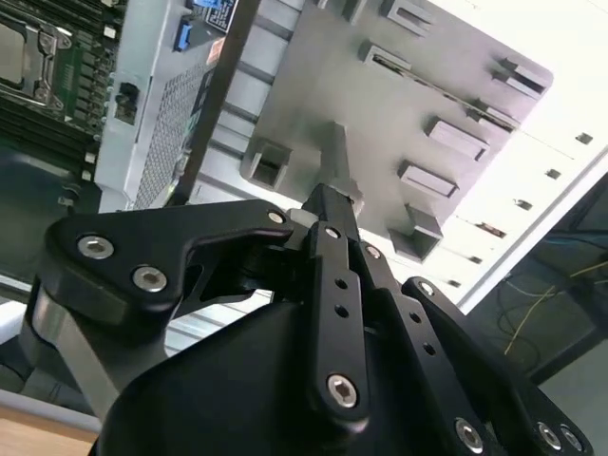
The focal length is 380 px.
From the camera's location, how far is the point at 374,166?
36.3 cm

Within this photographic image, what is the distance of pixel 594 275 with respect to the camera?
1402 millimetres

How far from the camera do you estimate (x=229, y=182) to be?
0.39 meters

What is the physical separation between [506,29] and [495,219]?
0.18 meters

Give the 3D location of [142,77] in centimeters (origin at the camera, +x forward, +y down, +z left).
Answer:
(17.3, -6.9, 7.5)

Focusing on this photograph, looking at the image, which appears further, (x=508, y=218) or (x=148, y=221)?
(x=508, y=218)

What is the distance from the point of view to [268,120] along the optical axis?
34.7cm

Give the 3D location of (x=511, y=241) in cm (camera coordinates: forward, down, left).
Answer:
(41.3, 1.8, -23.1)

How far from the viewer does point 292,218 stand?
131 millimetres

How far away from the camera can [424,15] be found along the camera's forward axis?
277mm

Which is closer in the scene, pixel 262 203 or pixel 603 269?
pixel 262 203

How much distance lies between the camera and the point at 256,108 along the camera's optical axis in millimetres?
347

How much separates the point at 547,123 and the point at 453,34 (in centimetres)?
12.7

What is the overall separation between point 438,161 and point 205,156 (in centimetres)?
22.6

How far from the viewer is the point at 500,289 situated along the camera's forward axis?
1.47 meters

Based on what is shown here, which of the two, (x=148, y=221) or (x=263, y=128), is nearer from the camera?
(x=148, y=221)

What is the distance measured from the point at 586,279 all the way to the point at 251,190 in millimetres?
1550

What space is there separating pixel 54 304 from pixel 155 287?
21 millimetres

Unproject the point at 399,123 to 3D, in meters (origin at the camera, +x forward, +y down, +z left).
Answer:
(0.340, -0.093, -0.088)

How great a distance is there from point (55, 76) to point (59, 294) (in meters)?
0.33

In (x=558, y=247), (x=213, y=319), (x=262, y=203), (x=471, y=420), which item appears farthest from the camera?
(x=558, y=247)

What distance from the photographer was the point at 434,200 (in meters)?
0.38

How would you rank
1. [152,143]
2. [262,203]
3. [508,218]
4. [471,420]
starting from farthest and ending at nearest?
[508,218], [152,143], [262,203], [471,420]
